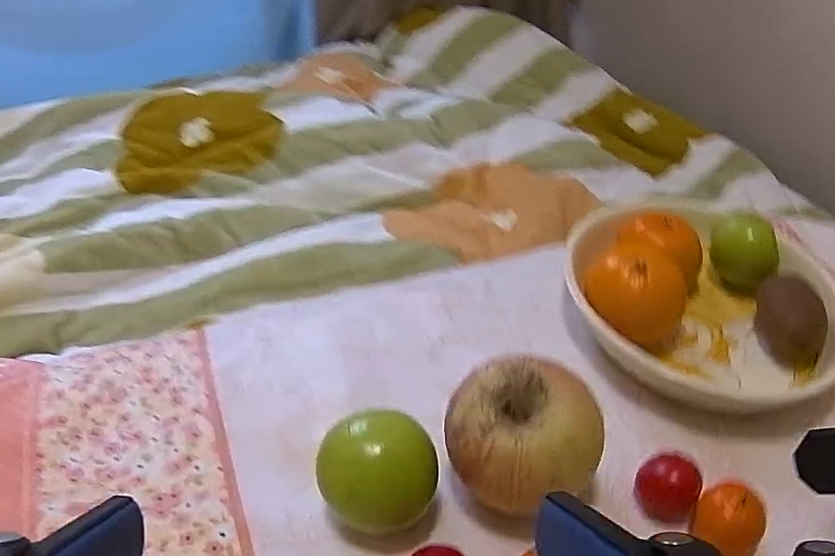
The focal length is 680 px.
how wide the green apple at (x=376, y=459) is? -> 2.1 in.
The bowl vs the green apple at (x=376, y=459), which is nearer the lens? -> The green apple.
